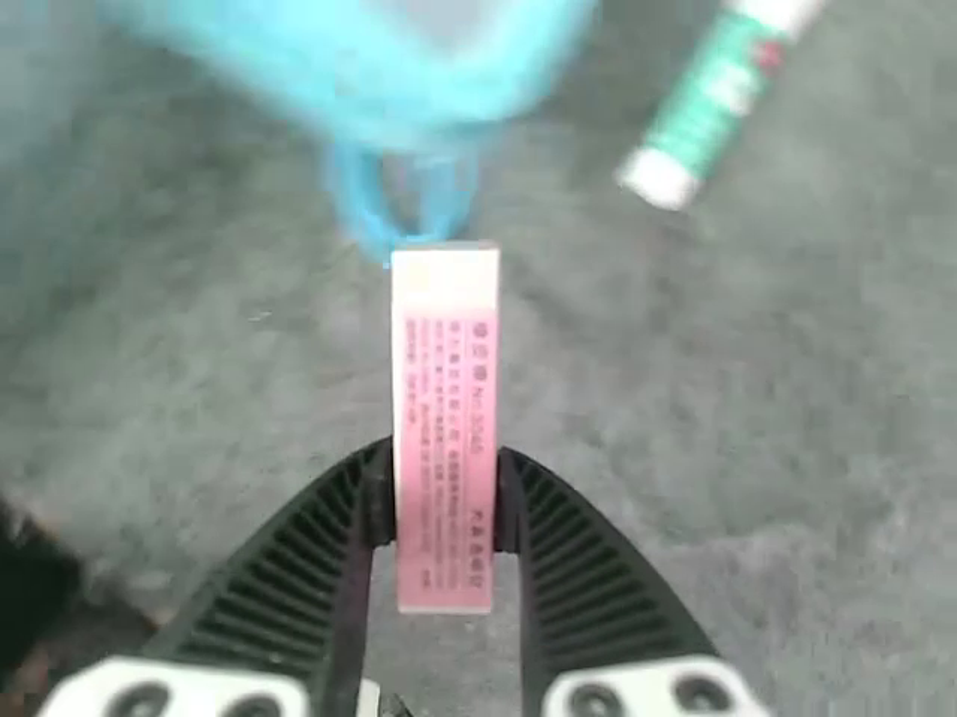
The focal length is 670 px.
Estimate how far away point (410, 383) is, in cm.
11.5
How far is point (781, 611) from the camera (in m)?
0.29
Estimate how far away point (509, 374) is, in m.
0.25
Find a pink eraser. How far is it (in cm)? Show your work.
Pixel: (446, 387)
Endpoints: (446, 244), (446, 613)
Span in pixels = 613 - 244 = 369 px
Physical span ≈ 6.7 cm
Depth = focal length × physical span / span in pixels = 670 × 6.7 / 369 = 12.2 cm
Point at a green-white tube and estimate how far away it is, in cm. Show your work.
Pixel: (719, 96)
Endpoints: (686, 68), (749, 111)
Span in pixels = √((749 - 686)² + (111 - 68)²) = 76 px
Physical span ≈ 2.6 cm
Depth = focal length × physical span / span in pixels = 670 × 2.6 / 76 = 22.9 cm
